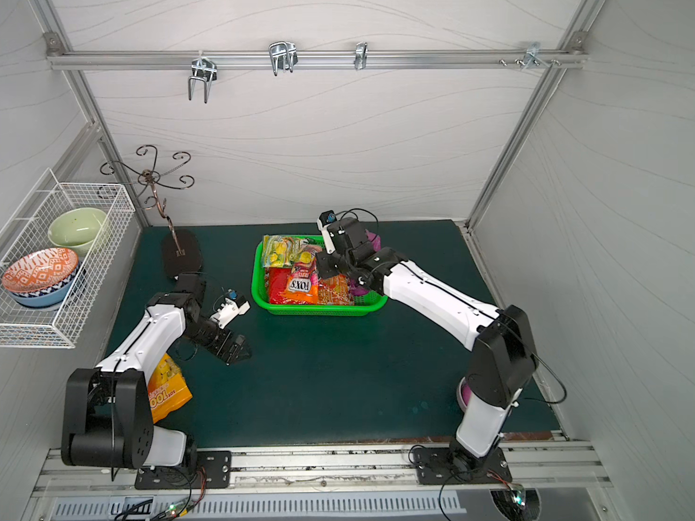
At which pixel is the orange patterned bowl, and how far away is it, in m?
(37, 270), 0.648 m
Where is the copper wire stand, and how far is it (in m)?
(147, 178), 0.904 m
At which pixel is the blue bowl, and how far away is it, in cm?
(53, 294), 58.2 cm
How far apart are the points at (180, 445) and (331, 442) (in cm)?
34.3
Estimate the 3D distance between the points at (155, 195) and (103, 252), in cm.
29.0
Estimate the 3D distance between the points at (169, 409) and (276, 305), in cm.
34.8
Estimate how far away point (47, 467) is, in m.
0.764
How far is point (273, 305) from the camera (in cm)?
92.1
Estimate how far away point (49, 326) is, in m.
0.545
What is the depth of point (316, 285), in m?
0.846
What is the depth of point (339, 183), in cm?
117.7
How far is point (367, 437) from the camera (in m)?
0.796
